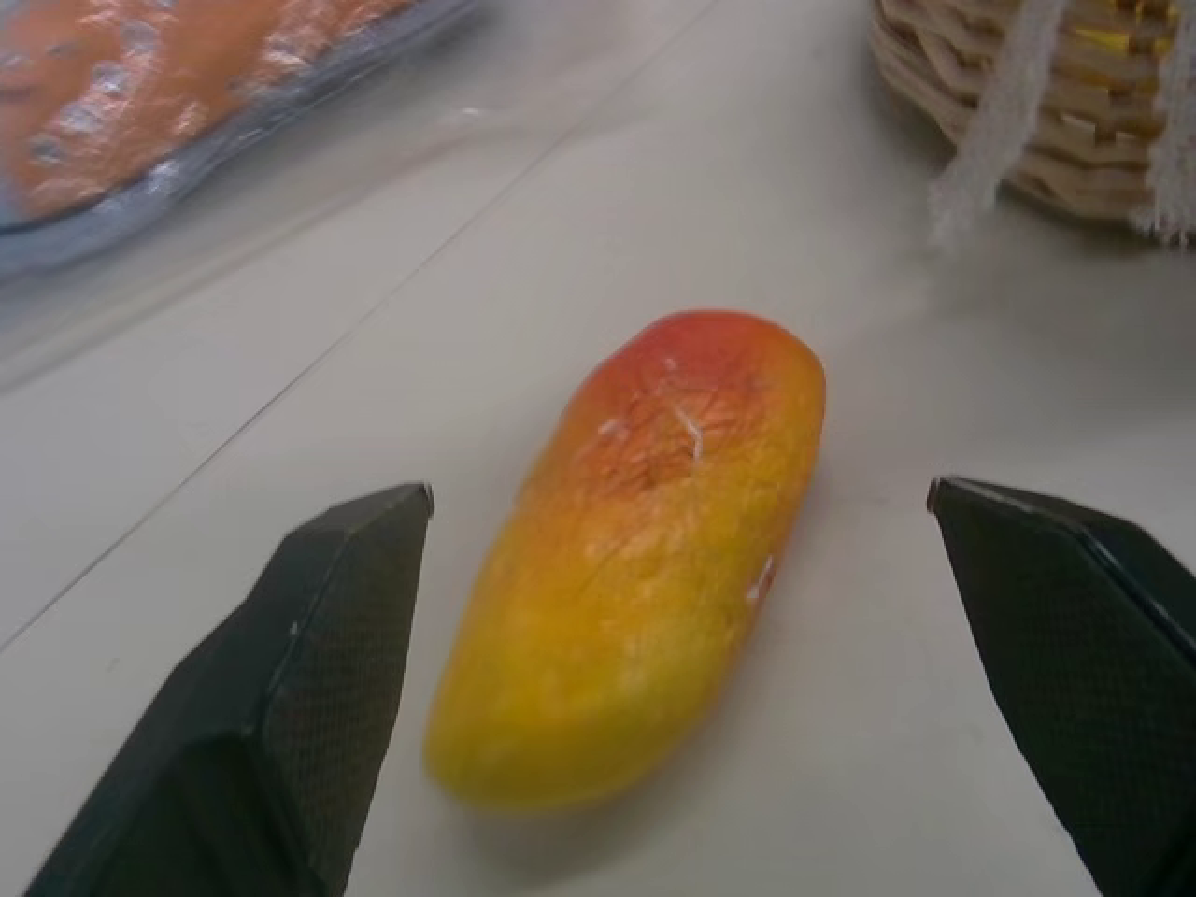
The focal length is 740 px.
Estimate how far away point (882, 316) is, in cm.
20.8
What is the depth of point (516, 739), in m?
0.123
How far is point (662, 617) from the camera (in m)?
0.124
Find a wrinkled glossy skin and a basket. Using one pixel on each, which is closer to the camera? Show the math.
Wrinkled glossy skin: pixel (628, 570), depth ≈ 12.8 cm
Basket: pixel (1086, 157), depth ≈ 17.9 cm
Compare the depths: 12.8 < 17.9
Closer to the camera: wrinkled glossy skin
